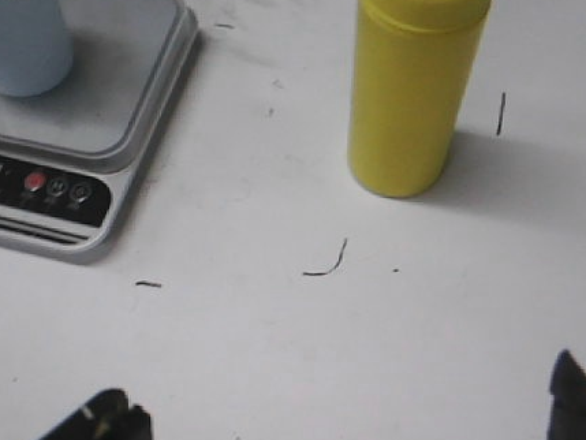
Someone sees this photo directly on a screen. Which half, right or left, should they look at to find the pale blue cup at <12, 14>?
a: left
b: right

a

To get rid of the pale blue cup at <12, 14> with a single half-width crop, which side should I cut away, right or left?
a: left
b: right

a

